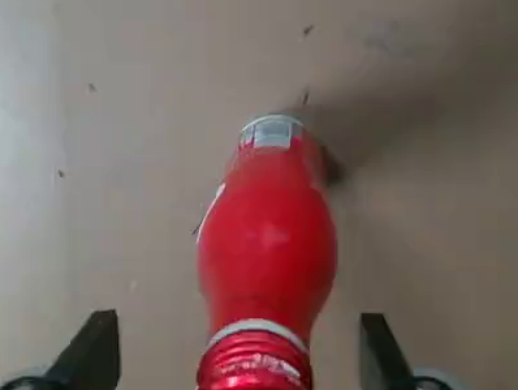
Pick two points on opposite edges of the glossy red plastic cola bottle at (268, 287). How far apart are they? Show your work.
True size ≈ 4.1 cm
Endpoints: (200, 285), (329, 289)
Size in pixels = √((329 - 200)² + (289 - 285)²) = 129 px
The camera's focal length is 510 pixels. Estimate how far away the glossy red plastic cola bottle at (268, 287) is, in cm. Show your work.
Depth = focal length · true size / size in pixels = 510 · 4.1 / 129 = 16.2 cm
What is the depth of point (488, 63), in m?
0.265
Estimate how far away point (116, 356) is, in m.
0.144
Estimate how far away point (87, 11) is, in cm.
26.6
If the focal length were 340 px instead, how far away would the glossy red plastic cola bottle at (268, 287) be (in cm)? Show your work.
Depth = focal length · true size / size in pixels = 340 · 4.1 / 129 = 10.8 cm
